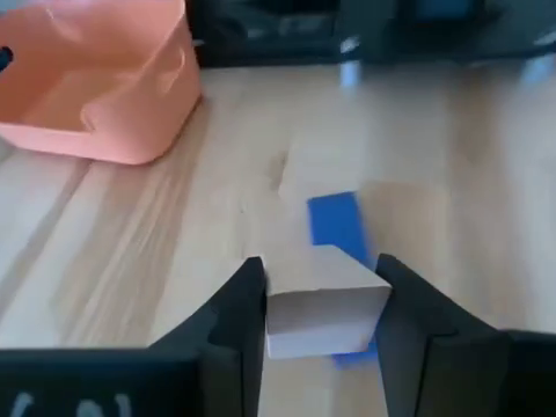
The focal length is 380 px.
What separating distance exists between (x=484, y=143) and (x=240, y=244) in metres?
0.159

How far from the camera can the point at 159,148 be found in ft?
0.833

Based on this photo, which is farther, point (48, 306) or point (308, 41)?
point (308, 41)

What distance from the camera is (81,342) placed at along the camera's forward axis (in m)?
0.191

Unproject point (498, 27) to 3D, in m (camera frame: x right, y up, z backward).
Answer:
(0.139, 0.114, -0.238)

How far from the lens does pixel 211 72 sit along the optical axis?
31.2 cm

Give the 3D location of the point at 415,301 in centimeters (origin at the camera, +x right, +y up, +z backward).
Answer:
(2.7, -1.9, -7.5)

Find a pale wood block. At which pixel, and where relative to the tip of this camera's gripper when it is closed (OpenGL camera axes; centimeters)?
[323, 312], offset (0.3, -0.5, 2.3)

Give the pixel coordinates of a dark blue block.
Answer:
(336,229)

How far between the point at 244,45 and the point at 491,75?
0.179 meters

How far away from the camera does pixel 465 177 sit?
0.707 feet

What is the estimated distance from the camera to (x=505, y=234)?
19.1 centimetres

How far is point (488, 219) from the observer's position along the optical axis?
0.650 ft

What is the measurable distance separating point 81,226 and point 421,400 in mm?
238

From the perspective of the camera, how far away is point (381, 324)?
0.077 metres

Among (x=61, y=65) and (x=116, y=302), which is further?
(x=61, y=65)

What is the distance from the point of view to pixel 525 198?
0.201 metres

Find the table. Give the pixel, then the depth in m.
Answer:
(129, 266), 0.218 m

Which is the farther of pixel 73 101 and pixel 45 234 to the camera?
pixel 73 101

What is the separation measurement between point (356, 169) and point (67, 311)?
18.8cm
